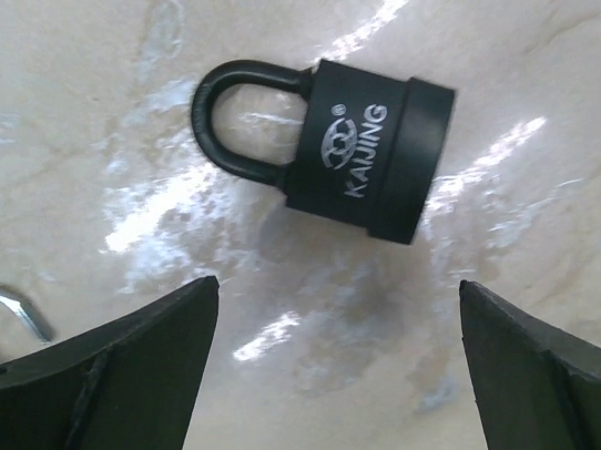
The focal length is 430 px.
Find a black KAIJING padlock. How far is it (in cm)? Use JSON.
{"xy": [372, 140], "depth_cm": 14.3}
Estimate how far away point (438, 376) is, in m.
0.196
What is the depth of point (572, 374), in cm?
7.2
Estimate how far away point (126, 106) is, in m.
0.161
